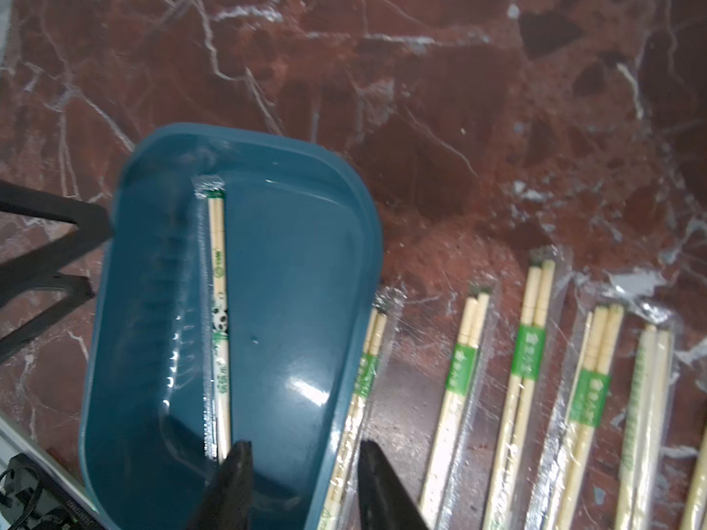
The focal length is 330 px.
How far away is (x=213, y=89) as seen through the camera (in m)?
0.238

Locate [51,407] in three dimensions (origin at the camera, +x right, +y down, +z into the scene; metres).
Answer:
(-0.302, 0.134, 0.289)

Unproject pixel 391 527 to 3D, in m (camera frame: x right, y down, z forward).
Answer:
(0.007, 0.047, 0.066)

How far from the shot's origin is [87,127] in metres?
0.265

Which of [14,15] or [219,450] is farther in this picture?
[14,15]

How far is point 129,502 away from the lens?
20.8 cm

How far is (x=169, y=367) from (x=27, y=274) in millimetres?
155

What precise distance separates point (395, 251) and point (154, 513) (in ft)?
0.768

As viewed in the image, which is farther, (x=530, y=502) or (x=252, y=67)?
(x=252, y=67)

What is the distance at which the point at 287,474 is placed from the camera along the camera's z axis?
231mm

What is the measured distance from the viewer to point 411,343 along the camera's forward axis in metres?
0.214

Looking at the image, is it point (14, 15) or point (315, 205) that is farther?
point (14, 15)

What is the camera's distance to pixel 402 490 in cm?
7.7

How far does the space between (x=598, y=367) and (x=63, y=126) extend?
0.438 m

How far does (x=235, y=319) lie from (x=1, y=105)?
33.6 centimetres

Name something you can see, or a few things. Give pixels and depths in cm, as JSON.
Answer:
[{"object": "storage box", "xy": [289, 299], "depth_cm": 22.8}]

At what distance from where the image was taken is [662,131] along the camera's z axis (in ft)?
0.615

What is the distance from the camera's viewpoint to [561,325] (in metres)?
0.199
